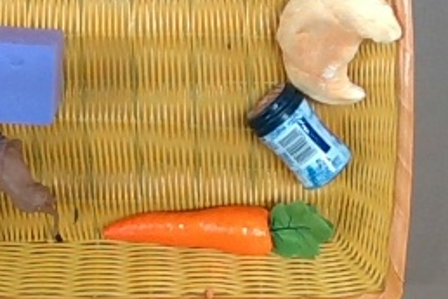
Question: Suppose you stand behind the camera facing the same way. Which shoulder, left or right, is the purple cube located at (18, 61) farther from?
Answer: right

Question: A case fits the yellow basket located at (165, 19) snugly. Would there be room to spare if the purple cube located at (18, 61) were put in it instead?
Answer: yes

